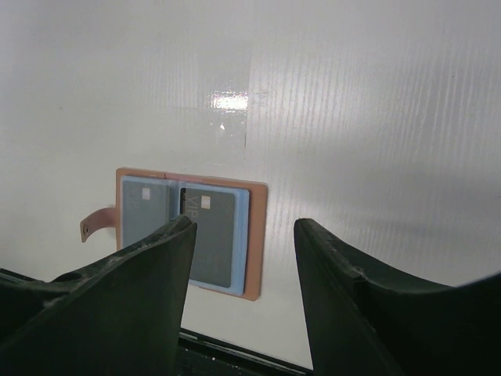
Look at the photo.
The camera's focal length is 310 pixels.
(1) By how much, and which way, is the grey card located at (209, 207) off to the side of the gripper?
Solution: Should be 1.3 in left.
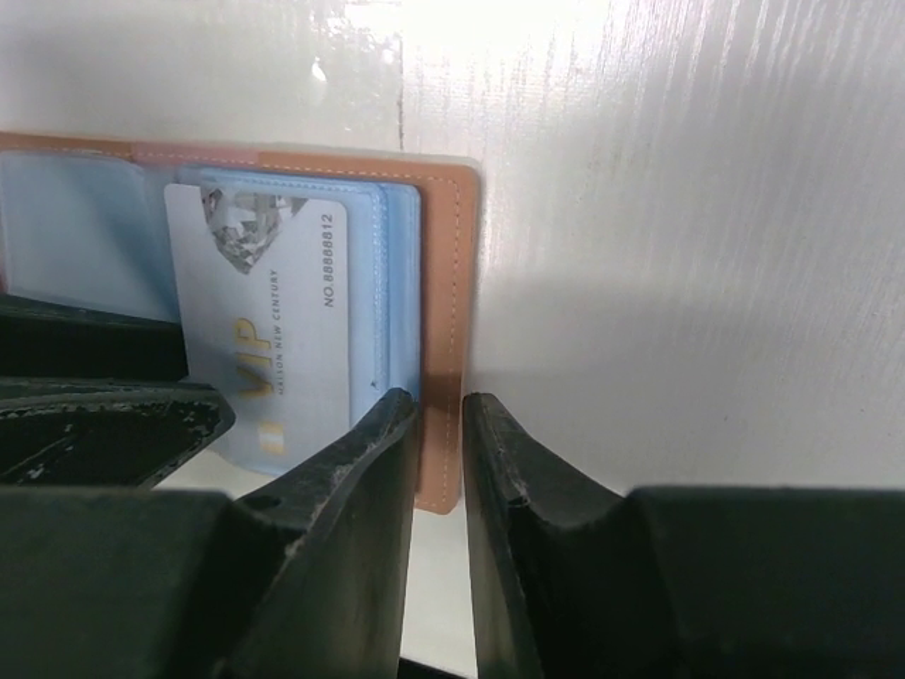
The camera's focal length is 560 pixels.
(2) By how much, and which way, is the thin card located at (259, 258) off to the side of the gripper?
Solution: Should be 1.9 in left.
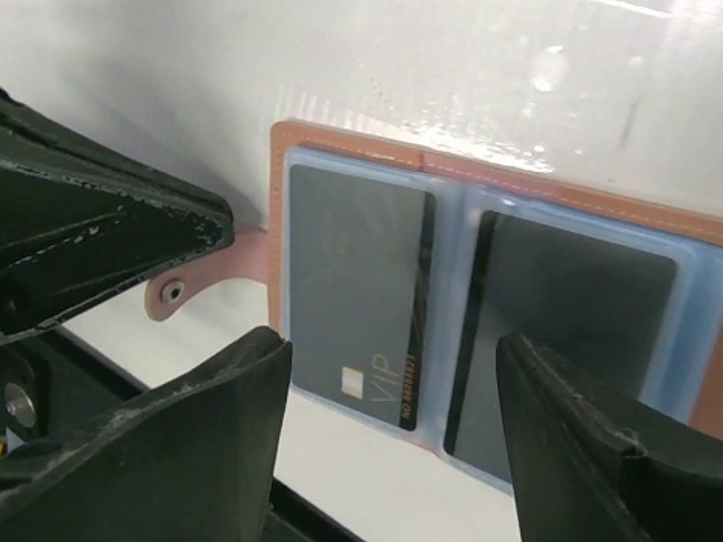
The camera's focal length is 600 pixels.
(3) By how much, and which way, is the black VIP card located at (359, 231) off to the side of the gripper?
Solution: Should be 0.4 in left.
